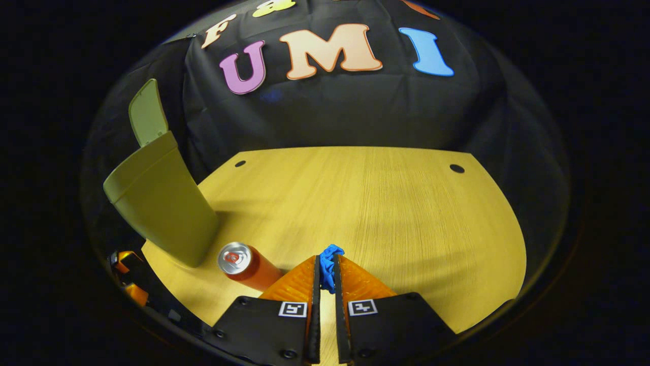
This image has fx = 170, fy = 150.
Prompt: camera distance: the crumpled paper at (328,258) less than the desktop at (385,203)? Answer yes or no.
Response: yes

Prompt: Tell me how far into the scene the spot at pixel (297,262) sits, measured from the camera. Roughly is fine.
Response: 254 millimeters

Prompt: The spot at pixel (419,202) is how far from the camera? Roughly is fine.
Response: 315 millimeters

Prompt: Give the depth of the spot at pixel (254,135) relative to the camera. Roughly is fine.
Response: 707 millimeters

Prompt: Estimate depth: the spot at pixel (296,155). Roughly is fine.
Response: 604 millimeters

